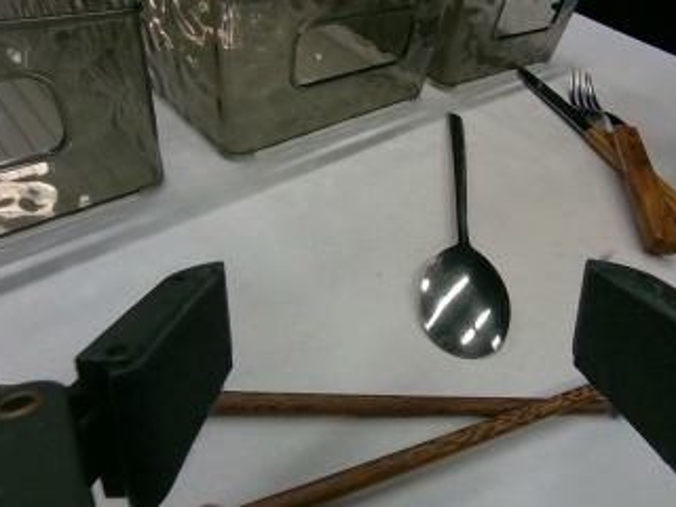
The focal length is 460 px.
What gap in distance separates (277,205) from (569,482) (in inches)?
6.16

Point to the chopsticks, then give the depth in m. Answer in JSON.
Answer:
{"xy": [417, 406], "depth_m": 0.149}

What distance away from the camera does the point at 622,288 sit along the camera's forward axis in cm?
7.8

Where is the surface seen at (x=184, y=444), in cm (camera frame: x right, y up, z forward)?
(-2.5, -3.2, 7.7)

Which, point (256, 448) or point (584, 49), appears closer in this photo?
point (256, 448)

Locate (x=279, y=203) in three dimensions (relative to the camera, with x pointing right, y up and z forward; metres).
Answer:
(-0.027, 0.023, 0.215)

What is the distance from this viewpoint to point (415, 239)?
0.209 metres

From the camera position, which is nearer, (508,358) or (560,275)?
(508,358)

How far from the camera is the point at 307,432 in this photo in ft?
0.466

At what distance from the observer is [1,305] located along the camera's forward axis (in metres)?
0.160

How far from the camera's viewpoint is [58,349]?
5.97 inches

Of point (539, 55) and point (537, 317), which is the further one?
point (539, 55)

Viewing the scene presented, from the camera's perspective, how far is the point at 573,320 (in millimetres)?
187

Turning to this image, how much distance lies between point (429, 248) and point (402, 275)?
2.3 cm

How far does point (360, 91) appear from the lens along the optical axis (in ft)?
0.848

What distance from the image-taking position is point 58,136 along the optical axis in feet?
0.547

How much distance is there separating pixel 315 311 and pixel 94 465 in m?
0.114

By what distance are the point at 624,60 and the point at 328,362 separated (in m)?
0.449
